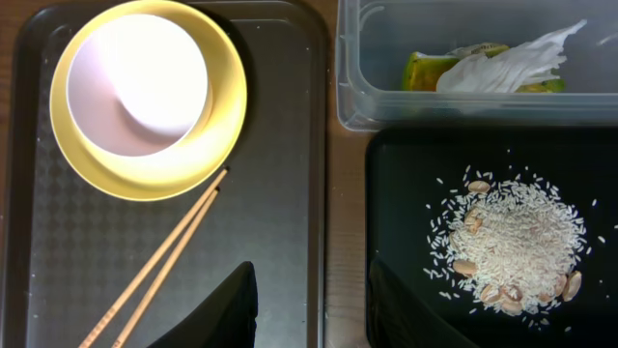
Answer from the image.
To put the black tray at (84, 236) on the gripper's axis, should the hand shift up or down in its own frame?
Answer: It's down in the gripper's frame.
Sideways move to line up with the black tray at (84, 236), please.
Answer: Estimate: 22 centimeters to the left.
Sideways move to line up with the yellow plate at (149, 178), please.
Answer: Estimate: 15 centimeters to the left.
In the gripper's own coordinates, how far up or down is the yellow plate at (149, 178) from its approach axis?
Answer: Move 6 centimeters down.
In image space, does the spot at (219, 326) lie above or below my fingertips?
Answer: The spot at (219, 326) appears below the fingertips in the photo.
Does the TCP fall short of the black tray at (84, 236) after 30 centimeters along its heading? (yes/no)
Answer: no
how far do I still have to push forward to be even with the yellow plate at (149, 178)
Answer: 20 centimeters or so.
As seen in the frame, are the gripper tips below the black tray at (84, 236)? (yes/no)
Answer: Yes.
